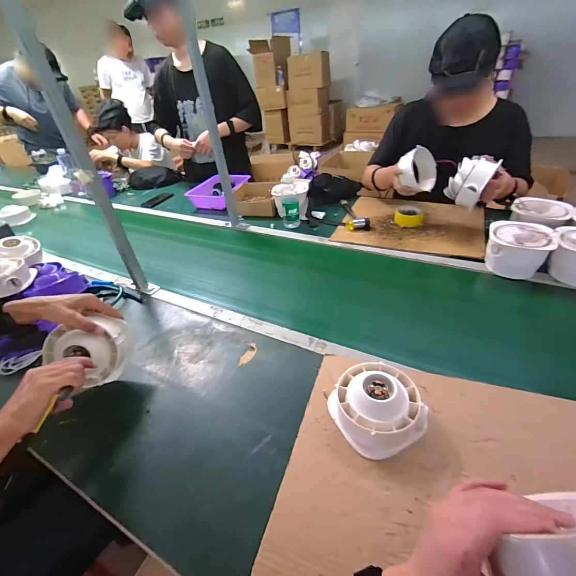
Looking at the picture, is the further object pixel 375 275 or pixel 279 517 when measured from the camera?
pixel 375 275

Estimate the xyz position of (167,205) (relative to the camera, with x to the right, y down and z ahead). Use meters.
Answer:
(-0.547, -0.375, 1.407)

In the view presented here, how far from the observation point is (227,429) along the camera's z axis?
1.710 ft

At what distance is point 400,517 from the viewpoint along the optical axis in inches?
15.60

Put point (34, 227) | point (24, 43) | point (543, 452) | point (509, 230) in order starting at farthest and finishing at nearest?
point (34, 227), point (509, 230), point (24, 43), point (543, 452)

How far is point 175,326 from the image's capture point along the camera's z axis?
75.7cm

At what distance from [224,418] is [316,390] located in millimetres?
168

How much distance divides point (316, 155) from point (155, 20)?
5.263 ft

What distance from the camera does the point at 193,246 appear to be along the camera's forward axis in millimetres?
1013

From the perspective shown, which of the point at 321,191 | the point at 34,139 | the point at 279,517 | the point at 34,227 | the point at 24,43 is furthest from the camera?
the point at 34,139

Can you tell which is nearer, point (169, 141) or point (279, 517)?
point (279, 517)

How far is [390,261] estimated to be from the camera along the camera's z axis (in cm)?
93.2

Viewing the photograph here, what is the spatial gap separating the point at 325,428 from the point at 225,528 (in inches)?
7.72

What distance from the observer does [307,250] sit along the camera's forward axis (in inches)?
40.89

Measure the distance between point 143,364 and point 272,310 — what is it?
40.6 cm

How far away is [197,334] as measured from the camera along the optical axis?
726 mm

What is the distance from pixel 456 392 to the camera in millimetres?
524

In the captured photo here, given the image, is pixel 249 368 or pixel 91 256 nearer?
pixel 249 368

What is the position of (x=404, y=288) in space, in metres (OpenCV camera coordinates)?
(0.342, 0.001, 0.907)

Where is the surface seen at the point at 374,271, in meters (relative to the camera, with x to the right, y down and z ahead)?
(0.265, -0.052, 0.948)

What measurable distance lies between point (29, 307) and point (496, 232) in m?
1.03

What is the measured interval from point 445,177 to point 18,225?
1.77 metres

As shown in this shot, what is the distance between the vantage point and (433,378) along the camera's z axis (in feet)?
1.80
